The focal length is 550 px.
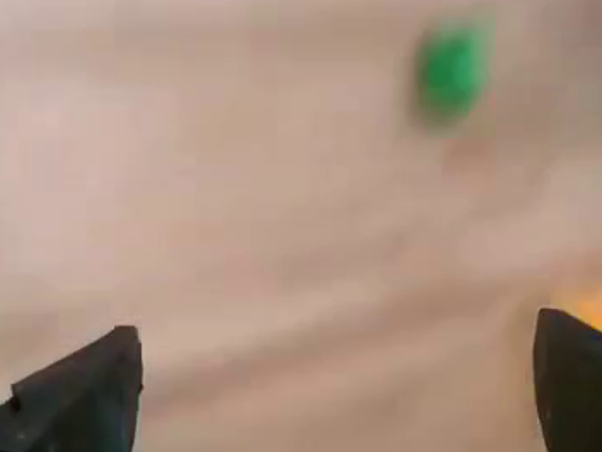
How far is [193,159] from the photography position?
35.8 cm

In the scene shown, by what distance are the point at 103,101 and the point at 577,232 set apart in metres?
0.412

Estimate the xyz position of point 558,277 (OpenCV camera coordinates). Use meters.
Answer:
(0.217, 0.045, 0.500)

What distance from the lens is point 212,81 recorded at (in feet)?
1.210

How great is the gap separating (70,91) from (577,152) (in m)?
0.428

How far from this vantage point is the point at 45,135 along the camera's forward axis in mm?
316

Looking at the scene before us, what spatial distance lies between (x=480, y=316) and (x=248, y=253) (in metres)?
0.204

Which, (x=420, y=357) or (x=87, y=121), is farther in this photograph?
(x=420, y=357)

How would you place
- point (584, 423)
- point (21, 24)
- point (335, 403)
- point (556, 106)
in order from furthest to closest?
point (556, 106)
point (335, 403)
point (21, 24)
point (584, 423)

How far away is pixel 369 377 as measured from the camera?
40.5 cm

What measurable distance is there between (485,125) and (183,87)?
25.3cm

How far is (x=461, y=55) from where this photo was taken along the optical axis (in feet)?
1.516

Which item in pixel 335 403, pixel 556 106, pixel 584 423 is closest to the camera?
pixel 584 423

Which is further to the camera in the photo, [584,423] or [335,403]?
[335,403]

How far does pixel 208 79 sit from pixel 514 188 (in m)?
0.272

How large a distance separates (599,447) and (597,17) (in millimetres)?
564

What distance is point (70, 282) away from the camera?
12.37 inches

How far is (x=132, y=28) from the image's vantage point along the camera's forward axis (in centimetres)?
34.7

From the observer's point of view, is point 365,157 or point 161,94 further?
point 365,157

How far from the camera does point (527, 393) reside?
47.4 cm

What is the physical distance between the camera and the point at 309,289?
38.8cm

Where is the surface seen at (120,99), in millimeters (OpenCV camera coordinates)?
(-114, -79, 339)

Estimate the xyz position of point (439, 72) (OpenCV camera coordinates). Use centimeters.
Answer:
(10.6, -12.0, 45.8)
